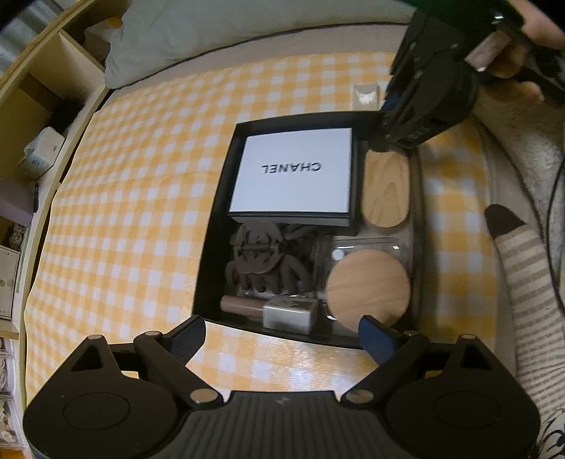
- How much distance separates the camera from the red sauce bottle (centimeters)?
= Red sauce bottle not found.
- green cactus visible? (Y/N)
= N.
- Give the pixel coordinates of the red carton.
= No red carton in this image.
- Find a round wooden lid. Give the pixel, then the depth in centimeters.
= <369, 282>, 19.7 cm
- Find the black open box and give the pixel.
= <212, 244>
